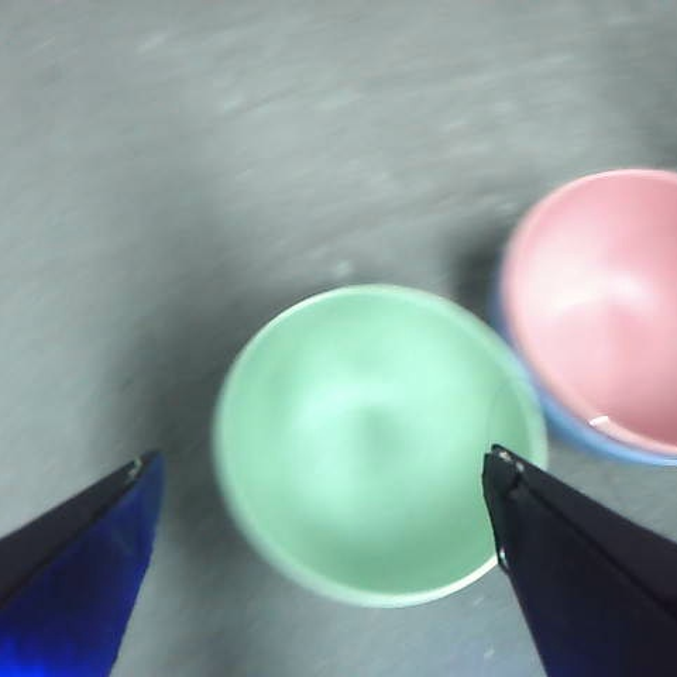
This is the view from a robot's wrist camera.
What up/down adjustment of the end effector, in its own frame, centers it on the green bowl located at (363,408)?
94 millimeters down
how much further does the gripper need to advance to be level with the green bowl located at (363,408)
216 millimeters
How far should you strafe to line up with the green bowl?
22 millimeters to the right
